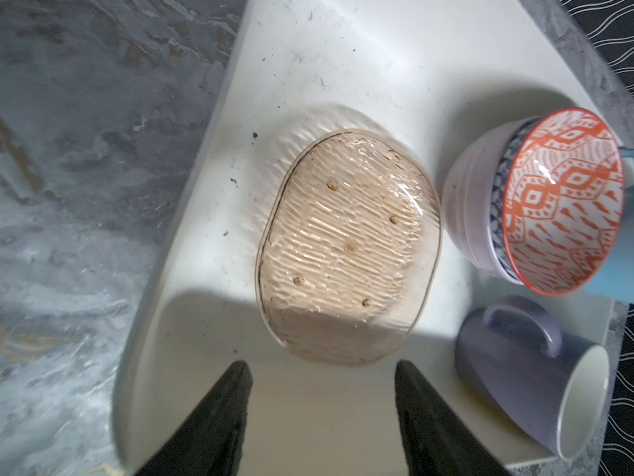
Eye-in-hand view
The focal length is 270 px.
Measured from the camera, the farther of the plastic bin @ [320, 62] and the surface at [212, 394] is the plastic bin @ [320, 62].
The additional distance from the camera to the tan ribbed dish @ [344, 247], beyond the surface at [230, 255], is 3 centimetres.
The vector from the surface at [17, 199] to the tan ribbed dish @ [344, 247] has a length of 18 centimetres.
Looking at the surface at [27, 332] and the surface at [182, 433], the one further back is the surface at [27, 332].
